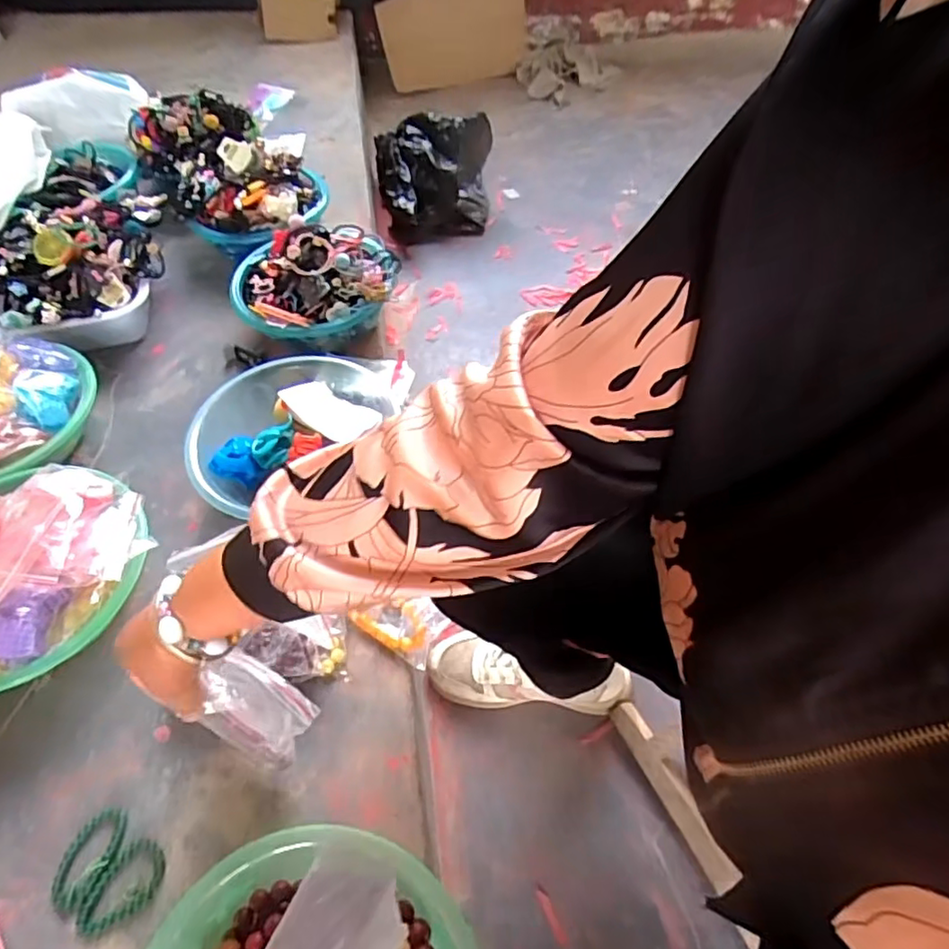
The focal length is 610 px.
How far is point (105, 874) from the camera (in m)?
0.48
